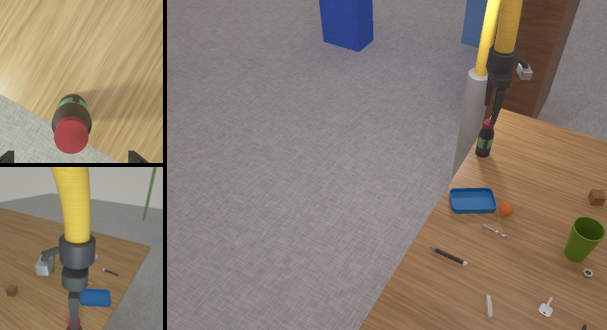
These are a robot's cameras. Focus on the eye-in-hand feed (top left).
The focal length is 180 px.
From where this photo was taken, how far away is the bottle at (71, 124)? 155 millimetres.
Find the distance between the point at (107, 2) and the camera. 265 millimetres.
Can you measure the bottle at (71, 124) to the point at (131, 6)? 202 millimetres.
What is the distance between the camera and the point at (155, 129)? 281 millimetres.
What is the distance between the camera and the point at (52, 43)? 266 millimetres.
